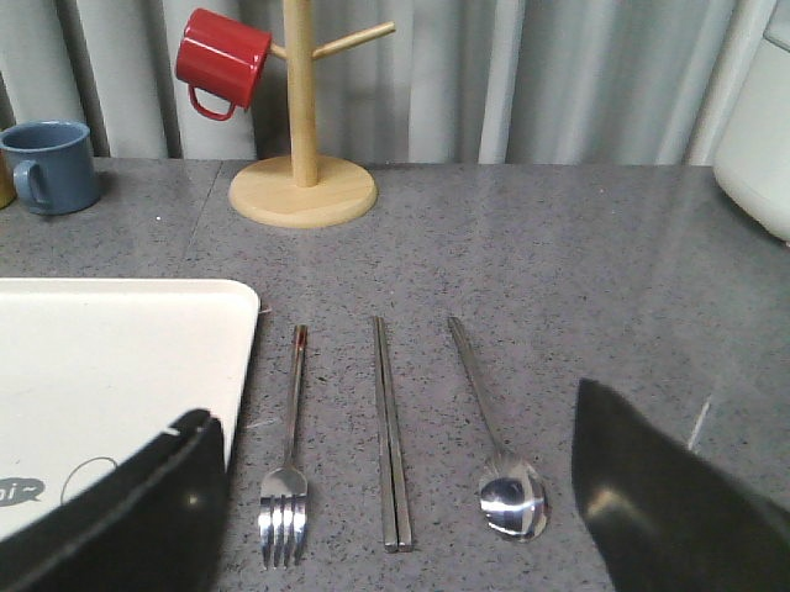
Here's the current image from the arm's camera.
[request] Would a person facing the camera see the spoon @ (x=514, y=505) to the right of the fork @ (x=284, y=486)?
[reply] no
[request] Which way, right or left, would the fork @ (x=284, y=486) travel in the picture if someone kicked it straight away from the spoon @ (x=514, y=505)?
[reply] left
